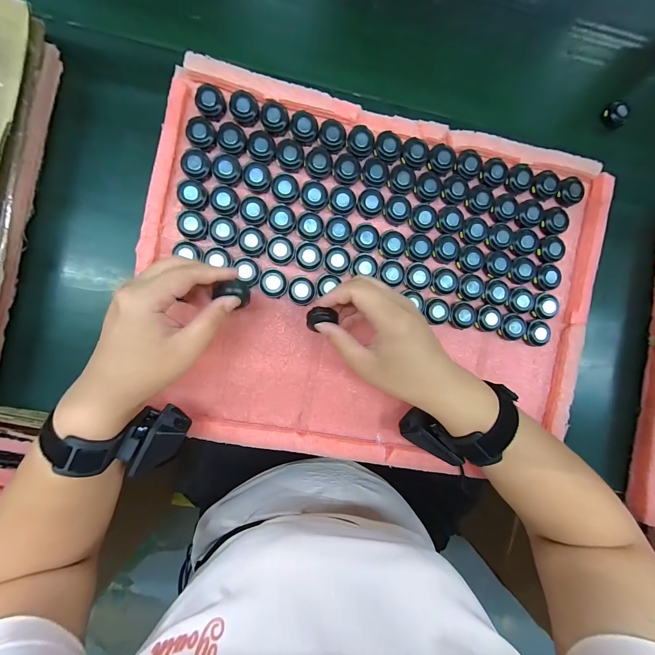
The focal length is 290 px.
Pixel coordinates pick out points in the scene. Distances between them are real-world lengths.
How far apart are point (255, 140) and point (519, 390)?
0.404 meters

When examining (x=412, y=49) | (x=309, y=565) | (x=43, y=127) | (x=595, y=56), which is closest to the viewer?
(x=309, y=565)

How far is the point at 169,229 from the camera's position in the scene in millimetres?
308

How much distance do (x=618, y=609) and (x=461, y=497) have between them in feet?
0.852

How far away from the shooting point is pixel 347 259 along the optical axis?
1.021ft

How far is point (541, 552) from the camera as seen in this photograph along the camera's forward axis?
0.883 feet

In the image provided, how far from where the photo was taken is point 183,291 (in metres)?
0.213

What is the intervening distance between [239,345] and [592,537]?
35.4 centimetres

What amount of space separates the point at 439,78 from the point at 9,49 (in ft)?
3.452

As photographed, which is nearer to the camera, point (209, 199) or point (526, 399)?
point (209, 199)

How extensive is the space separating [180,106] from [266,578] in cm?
43.2

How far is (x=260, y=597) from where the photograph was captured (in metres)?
0.209

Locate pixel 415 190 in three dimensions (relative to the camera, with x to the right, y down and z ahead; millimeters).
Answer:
(97, -151, 320)

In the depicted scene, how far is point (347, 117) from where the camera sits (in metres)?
0.309

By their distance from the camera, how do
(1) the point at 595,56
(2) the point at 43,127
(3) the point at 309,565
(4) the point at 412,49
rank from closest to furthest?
1. (3) the point at 309,565
2. (2) the point at 43,127
3. (1) the point at 595,56
4. (4) the point at 412,49

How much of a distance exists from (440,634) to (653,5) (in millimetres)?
1075

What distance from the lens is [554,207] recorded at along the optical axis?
0.334m

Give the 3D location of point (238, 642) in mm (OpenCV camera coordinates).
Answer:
(-57, 203, 187)

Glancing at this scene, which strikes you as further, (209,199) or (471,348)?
(471,348)

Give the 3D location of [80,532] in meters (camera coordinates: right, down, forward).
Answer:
(-0.212, 0.176, 0.250)

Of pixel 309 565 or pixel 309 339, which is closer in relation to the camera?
pixel 309 565

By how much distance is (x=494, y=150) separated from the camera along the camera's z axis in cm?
32.2

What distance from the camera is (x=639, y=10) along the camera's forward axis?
23.12 inches
